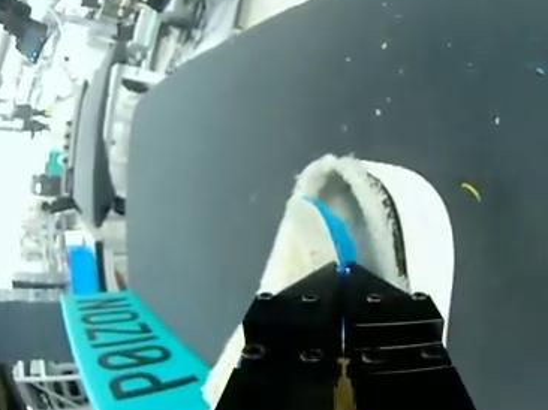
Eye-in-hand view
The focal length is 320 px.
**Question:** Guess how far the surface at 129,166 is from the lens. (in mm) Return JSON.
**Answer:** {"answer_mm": 588}

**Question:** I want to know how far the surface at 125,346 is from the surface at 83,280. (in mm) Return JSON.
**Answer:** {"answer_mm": 1076}

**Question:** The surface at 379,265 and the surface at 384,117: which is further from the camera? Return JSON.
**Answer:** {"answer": "surface at 384,117"}

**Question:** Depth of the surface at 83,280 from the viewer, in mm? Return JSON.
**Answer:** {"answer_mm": 1199}

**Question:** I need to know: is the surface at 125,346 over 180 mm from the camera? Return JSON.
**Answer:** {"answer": true}

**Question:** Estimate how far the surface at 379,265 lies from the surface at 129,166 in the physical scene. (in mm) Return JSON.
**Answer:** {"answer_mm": 585}

